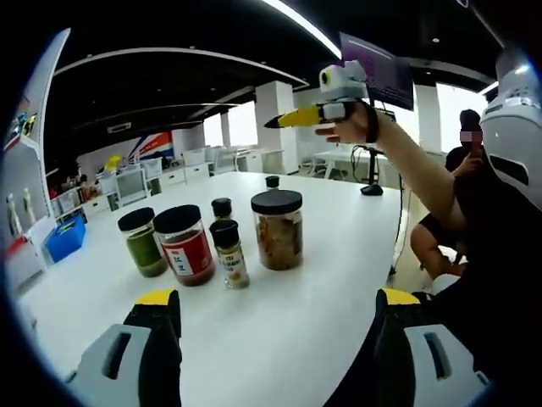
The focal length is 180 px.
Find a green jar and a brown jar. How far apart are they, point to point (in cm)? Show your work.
Green jar: at (140, 242), depth ≈ 25.3 cm
Brown jar: at (278, 231), depth ≈ 27.6 cm
Difference in the image plane ≈ 25.5 cm
Depth difference = 27.6 − 25.3 = 2.3 cm
Total distance = √(difference in the image plane² + depth difference²) = √(25.5² + 2.3²) = 25.6 cm
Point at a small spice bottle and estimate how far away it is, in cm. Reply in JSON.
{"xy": [228, 256], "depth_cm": 24.1}
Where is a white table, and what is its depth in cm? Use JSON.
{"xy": [296, 323], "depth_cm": 19.7}
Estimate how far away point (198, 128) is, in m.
6.040
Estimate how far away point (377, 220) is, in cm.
43.8
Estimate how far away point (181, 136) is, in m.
5.895
